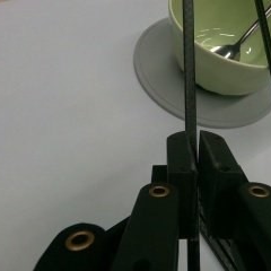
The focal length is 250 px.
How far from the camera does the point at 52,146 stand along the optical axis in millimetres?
205

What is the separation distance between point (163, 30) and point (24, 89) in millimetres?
156

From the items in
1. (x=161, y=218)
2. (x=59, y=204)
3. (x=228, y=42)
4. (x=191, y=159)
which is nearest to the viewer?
(x=161, y=218)

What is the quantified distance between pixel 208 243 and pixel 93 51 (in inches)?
8.20

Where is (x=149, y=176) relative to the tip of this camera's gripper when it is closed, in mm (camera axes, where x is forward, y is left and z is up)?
(84, 15, -26)

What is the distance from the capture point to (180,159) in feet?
0.271

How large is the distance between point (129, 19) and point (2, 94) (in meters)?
0.155

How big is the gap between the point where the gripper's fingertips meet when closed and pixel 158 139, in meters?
0.100

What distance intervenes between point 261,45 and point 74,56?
18.9 cm

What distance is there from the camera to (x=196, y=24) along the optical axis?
9.47 inches

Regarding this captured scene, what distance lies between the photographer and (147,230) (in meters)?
0.056

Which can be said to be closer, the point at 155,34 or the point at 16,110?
the point at 16,110

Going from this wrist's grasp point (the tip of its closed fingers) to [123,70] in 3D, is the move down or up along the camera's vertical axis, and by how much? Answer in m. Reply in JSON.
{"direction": "up", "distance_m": 0.071}

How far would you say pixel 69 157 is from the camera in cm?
20.0

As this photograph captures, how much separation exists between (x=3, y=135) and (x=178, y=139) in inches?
6.50

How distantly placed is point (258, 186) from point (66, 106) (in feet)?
0.611

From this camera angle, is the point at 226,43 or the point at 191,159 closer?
the point at 191,159

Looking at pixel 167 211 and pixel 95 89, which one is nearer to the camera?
pixel 167 211

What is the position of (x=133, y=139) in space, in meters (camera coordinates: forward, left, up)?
(0.209, 0.000, -0.003)

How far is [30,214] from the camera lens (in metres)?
0.180

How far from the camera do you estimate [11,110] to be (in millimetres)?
221

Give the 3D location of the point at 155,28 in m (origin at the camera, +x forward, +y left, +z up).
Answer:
(0.273, -0.023, 0.120)

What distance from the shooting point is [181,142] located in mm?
93

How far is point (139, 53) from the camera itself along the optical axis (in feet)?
0.832

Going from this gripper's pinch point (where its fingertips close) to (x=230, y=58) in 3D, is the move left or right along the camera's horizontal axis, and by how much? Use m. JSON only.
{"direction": "right", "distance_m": 0.060}

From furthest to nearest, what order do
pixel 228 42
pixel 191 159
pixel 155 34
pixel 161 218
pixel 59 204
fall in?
pixel 155 34
pixel 228 42
pixel 59 204
pixel 191 159
pixel 161 218

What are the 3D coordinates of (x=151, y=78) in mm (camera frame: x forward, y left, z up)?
(237, -17, 55)
